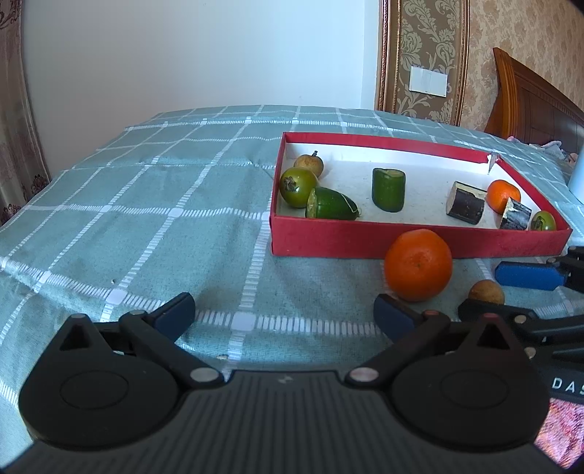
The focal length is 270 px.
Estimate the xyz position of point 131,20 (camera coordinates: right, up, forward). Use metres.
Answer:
(-0.480, 0.656, 0.551)

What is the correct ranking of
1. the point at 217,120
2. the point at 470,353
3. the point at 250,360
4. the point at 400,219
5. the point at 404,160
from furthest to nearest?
the point at 217,120 > the point at 404,160 > the point at 400,219 > the point at 250,360 > the point at 470,353

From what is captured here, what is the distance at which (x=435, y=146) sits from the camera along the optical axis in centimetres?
31.1

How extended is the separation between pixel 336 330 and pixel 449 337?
0.070 meters

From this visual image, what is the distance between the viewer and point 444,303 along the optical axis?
151 millimetres

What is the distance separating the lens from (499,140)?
1.753ft

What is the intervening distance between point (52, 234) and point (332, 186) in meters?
0.300

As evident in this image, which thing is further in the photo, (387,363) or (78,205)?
(78,205)

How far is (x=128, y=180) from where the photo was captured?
0.292 metres

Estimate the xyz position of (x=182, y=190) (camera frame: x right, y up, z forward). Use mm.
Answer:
(-108, 43, 271)

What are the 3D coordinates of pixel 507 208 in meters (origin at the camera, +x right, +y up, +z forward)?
(0.214, 0.022, 0.197)

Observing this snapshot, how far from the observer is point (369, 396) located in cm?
5.2

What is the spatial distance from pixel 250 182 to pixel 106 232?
0.153 meters

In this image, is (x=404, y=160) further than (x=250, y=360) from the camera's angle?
Yes

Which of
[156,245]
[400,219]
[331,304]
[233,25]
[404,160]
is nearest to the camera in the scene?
[331,304]

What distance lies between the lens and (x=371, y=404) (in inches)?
1.93

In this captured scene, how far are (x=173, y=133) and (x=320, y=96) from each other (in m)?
0.561

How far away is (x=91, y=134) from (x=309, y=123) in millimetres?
780

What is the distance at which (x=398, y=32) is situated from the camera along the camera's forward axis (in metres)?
0.630

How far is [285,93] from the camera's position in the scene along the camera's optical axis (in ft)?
2.620

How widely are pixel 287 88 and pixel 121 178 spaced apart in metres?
0.664

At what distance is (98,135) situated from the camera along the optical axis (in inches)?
29.18

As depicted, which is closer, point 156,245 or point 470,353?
point 470,353
